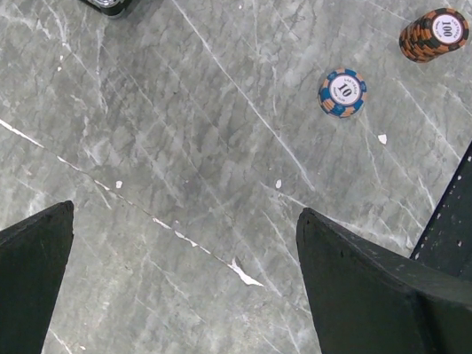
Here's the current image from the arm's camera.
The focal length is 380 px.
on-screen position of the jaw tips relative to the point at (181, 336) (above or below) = above
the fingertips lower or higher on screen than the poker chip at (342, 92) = lower
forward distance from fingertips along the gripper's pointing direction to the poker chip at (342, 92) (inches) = 7.5
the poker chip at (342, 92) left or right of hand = right
